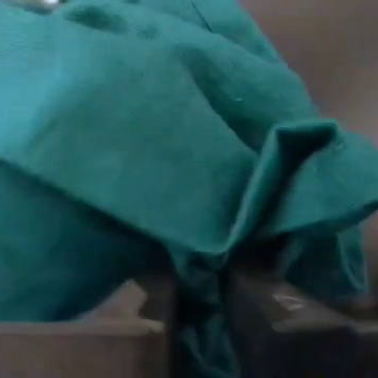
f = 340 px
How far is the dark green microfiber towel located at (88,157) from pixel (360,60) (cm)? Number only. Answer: 10
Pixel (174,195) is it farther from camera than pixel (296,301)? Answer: yes
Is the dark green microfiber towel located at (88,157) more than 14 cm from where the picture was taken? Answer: no
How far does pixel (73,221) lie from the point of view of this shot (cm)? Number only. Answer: 9
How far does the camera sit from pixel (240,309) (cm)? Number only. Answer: 7
